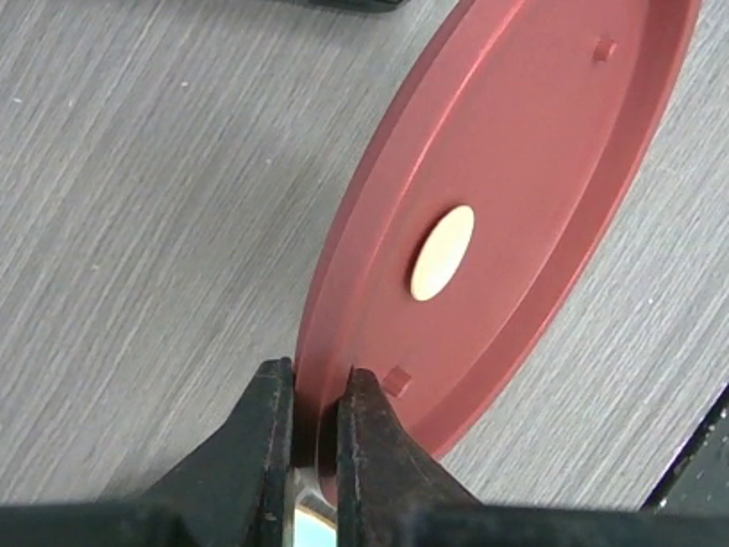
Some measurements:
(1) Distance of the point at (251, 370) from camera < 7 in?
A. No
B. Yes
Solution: A
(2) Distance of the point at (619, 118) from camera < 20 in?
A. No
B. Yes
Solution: B
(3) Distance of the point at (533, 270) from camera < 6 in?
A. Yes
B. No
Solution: B
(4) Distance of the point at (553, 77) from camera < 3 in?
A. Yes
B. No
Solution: B
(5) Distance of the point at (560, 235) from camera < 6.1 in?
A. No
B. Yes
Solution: A
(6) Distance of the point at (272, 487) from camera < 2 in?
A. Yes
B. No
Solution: B
